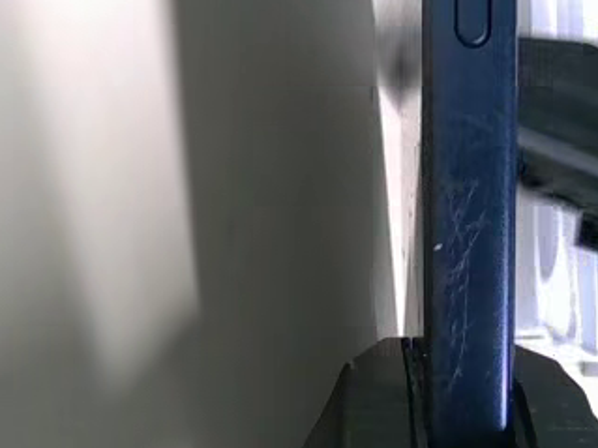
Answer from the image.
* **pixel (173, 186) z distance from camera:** 9.9 cm
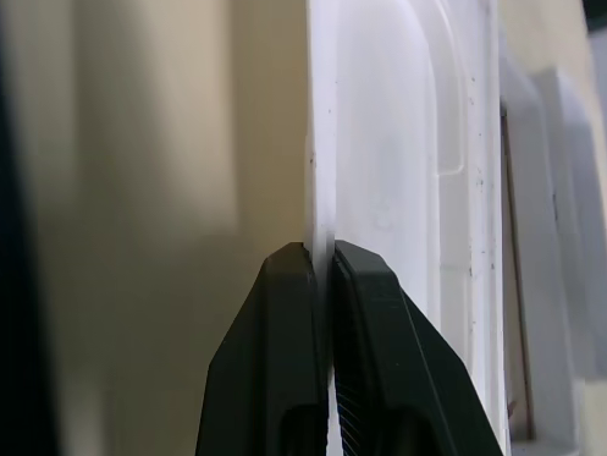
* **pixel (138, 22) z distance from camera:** 11.6 cm
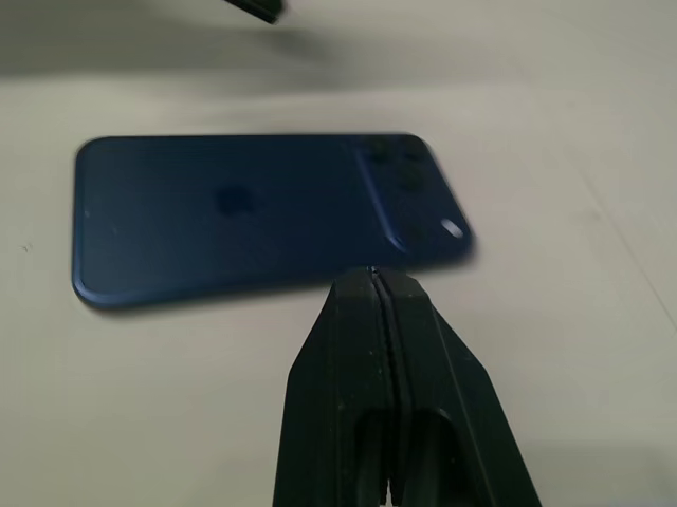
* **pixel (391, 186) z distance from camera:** 20.5 cm
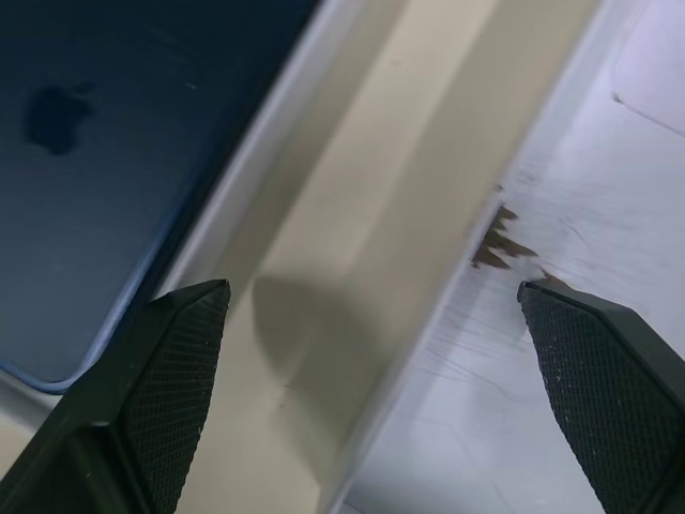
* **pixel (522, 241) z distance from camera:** 11.3 cm
